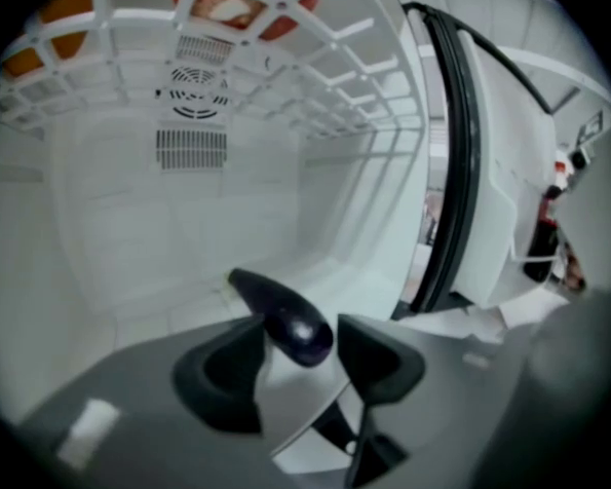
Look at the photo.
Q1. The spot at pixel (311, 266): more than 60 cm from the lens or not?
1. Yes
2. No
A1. 2.

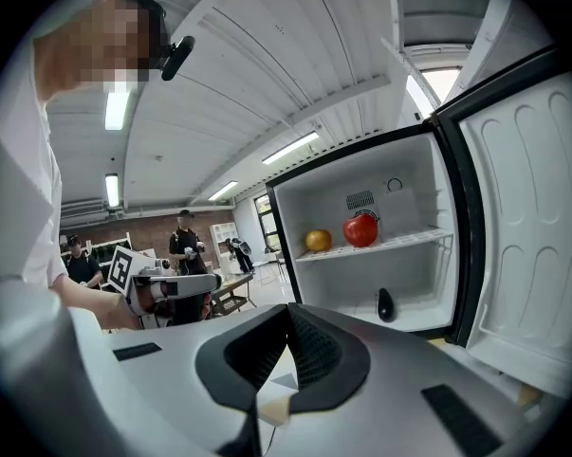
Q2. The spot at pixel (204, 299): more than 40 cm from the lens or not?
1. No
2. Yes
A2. 1.

